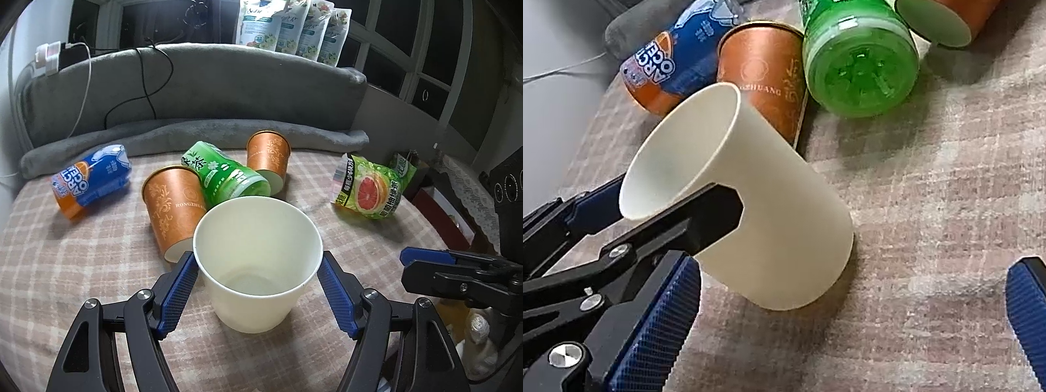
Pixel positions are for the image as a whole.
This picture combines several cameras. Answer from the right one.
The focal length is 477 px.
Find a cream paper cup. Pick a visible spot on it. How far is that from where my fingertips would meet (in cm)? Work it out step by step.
Where the fingertips would meet: pixel (853, 266), depth ~ 12.9 cm
Cream paper cup: pixel (746, 220), depth ~ 18.0 cm
Ahead = object depth - fingertip depth = 18.0 - 12.9 = 5.1 cm
Right of the fingertips ~ -4.1 cm
Down from the fingertips ~ -0.4 cm
Straight-line distance = sqrt(ahead**2 + right**2 + down**2) = sqrt(5.1**2 + (-4.1)**2 + (-0.4)**2) = 6.6 cm
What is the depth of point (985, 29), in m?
0.28
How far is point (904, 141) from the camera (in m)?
0.26
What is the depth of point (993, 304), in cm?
17.9
